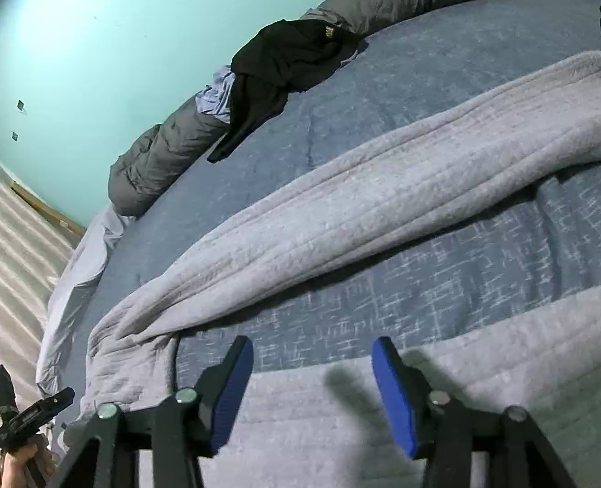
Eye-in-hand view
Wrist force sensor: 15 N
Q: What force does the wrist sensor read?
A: 15 N
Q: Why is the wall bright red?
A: It isn't; the wall is pale turquoise.
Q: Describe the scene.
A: A bed with a patterned blue-grey sheet stands beside a pale turquoise wall, with light grey quilted fabric lying across it. Dark grey padded bedding and a black garment are along the far side. Black gripper jaws are in the foreground, and part of a hand with a black device shows at the lower left.
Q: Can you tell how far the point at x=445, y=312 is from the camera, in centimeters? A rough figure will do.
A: 14 cm.
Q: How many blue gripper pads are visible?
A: There are two blue gripper pads.
